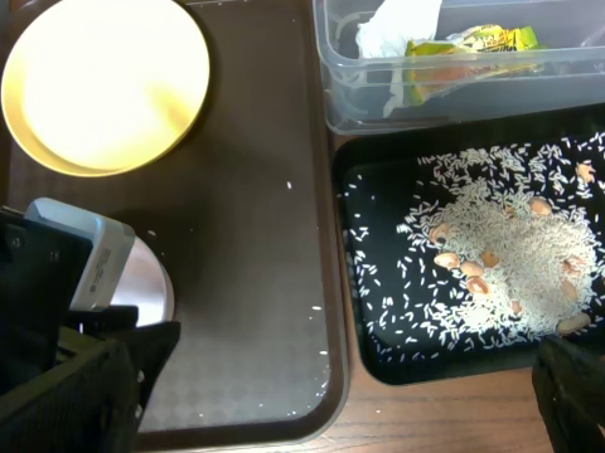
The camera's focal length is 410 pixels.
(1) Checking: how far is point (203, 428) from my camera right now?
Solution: I'd say 0.320 m.
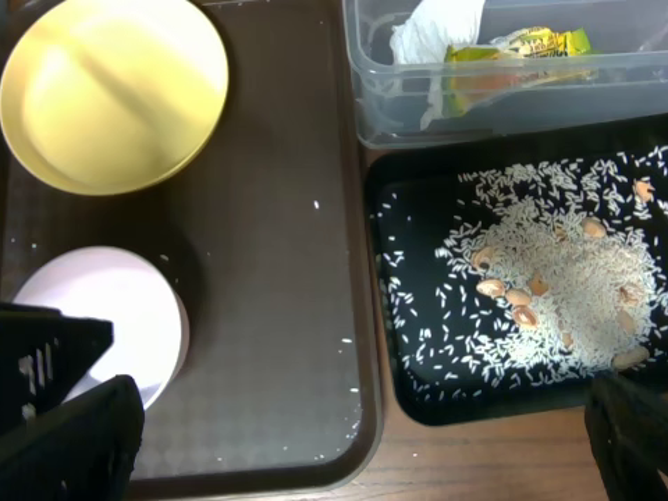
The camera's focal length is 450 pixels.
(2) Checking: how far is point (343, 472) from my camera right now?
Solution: I'd say 0.306 m.
